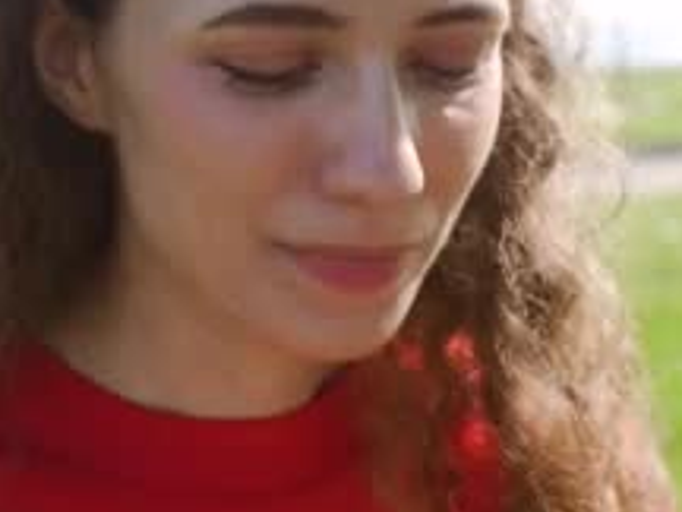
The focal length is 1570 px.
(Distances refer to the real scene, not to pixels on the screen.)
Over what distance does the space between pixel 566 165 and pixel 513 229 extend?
0.52 feet

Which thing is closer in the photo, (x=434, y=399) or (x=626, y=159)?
(x=434, y=399)

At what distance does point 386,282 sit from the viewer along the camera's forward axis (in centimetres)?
163

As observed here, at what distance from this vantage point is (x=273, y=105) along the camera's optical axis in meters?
1.55

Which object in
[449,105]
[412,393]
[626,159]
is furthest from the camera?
[626,159]

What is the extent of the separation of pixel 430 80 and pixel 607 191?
732mm

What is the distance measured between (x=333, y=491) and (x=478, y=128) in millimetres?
451

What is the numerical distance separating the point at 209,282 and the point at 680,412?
4968 millimetres

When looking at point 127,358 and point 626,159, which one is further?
point 626,159

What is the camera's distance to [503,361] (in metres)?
2.03

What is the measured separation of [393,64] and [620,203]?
2.72 feet

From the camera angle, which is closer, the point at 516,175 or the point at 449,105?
the point at 449,105

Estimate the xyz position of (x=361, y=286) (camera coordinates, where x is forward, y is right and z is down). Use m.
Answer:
(1.62, 0.02, 0.03)

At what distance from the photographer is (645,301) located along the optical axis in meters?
8.27

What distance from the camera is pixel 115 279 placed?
6.01ft

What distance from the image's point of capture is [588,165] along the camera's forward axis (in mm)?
2251

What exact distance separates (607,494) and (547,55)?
0.60 metres

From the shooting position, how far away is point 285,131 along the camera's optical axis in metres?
1.55

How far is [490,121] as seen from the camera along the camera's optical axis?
1.67 meters

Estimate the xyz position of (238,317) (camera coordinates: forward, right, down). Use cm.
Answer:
(169, -11, 6)

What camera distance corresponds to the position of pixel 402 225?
5.25 ft

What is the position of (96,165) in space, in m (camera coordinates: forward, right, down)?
(1.89, -0.29, -0.11)

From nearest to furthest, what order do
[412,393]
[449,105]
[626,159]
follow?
1. [449,105]
2. [412,393]
3. [626,159]
